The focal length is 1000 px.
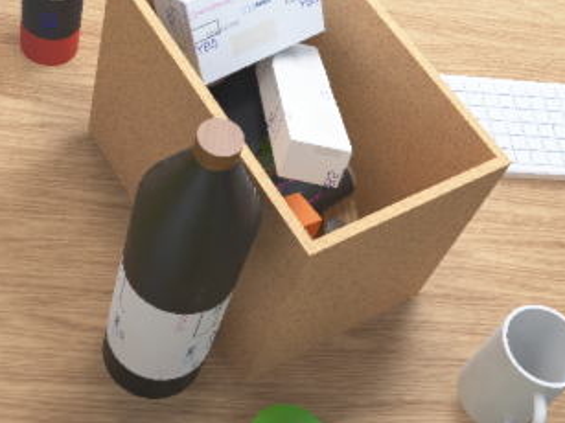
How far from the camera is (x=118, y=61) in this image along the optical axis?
86.0 centimetres

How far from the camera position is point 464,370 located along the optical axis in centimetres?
91.8

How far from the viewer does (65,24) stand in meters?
0.968

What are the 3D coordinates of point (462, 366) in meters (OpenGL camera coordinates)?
(0.166, -0.142, -0.939)

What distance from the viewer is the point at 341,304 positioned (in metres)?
0.847

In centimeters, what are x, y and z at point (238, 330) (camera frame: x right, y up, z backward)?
(-3.7, -9.9, -84.8)

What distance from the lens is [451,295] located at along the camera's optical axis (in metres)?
0.979

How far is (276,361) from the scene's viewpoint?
0.880m

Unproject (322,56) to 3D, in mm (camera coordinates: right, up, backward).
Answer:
(39, 148, -941)

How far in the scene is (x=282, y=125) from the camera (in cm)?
78.4

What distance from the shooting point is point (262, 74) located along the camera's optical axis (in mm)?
885

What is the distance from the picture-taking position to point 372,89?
89.5cm
